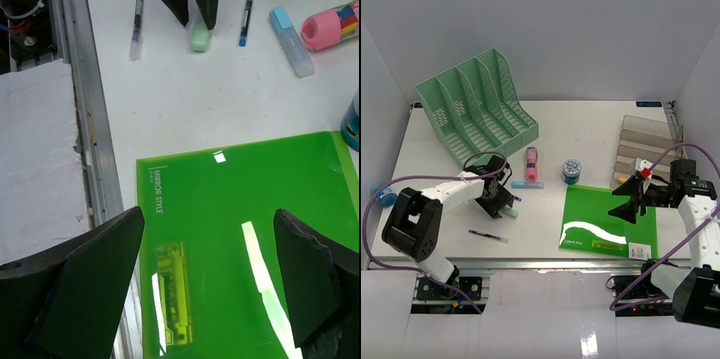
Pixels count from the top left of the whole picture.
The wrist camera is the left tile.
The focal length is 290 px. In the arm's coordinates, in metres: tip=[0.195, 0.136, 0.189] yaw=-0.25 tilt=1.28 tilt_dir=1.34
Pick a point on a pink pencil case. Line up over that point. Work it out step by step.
Pink pencil case: pixel (355, 19)
Spot straight below the gripper: (228, 261)
Gap right in the image ≈ 0.162 m
Gap up in the image ≈ 0.283 m
Image right, in the arm's axes = (cos(yaw), sin(yaw)) = (cos(-0.25), sin(-0.25)) = (0.969, -0.247)
Image up, in the arm's axes = (-sin(yaw), cos(yaw)) = (0.247, 0.969)
Move = gap right · image right + gap up · image up = 0.162 · (0.969, -0.247) + 0.283 · (0.247, 0.969) = (0.227, 0.234) m
New position = tip + move = (0.195, 0.136) + (0.227, 0.234) = (0.422, 0.370) m
Distance to move = √(0.227² + 0.234²) = 0.326 m
Lined up to begin with (within 0.02 m)? 0.326 ≥ 0.02, so no
